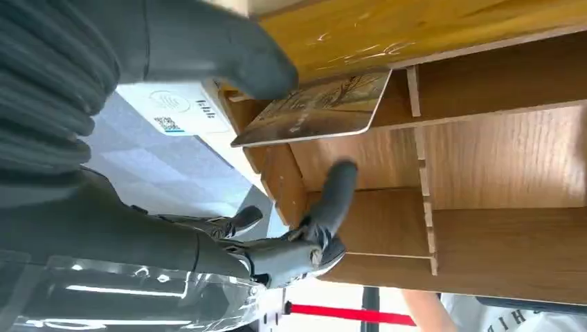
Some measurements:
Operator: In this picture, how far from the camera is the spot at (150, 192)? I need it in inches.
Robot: 112.0
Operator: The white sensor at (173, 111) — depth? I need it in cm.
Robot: 24.7
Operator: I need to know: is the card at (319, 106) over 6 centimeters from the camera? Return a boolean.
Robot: true
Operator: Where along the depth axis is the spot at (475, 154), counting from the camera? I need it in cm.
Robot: 19.5
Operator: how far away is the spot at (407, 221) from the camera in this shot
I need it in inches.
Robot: 8.4
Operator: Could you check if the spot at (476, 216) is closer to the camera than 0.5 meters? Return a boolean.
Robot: true
